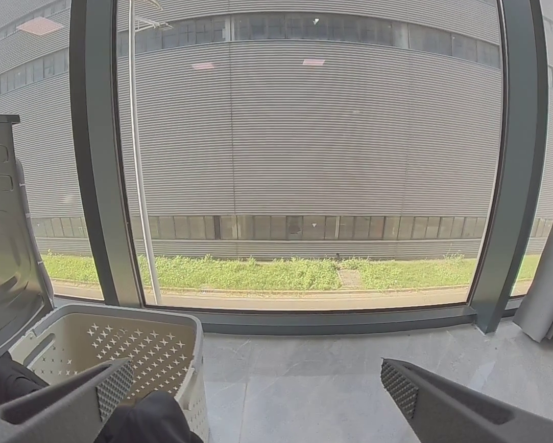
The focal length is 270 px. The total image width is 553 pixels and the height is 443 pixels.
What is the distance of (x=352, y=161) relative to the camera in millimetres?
866

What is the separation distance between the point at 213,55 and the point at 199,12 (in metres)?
0.157

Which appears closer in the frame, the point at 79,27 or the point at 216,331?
the point at 79,27

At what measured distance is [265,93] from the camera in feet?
2.595

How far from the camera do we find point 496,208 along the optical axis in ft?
2.967

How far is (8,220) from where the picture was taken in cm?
52.1

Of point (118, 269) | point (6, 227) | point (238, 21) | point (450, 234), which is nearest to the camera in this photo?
point (6, 227)

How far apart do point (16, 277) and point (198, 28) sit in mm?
942

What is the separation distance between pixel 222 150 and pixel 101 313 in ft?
1.966

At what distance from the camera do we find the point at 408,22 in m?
0.723

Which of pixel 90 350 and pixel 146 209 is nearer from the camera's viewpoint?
pixel 90 350

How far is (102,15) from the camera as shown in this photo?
623 millimetres

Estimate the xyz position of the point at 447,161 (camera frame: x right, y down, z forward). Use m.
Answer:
(0.622, -0.218, 0.874)

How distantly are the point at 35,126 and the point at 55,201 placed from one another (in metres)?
0.316

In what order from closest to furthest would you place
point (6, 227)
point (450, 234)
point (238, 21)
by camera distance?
point (6, 227)
point (238, 21)
point (450, 234)

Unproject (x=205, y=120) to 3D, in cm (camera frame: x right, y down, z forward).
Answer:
(-22.7, -32.9, 81.0)

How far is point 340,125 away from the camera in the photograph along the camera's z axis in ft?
2.725

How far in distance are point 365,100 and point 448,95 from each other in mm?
317

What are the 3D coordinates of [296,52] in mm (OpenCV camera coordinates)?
(72, -527, 755)

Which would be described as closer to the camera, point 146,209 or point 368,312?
point 146,209

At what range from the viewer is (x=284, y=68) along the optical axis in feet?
2.524

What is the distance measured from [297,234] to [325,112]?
417 mm

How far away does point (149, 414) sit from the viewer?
28.0cm
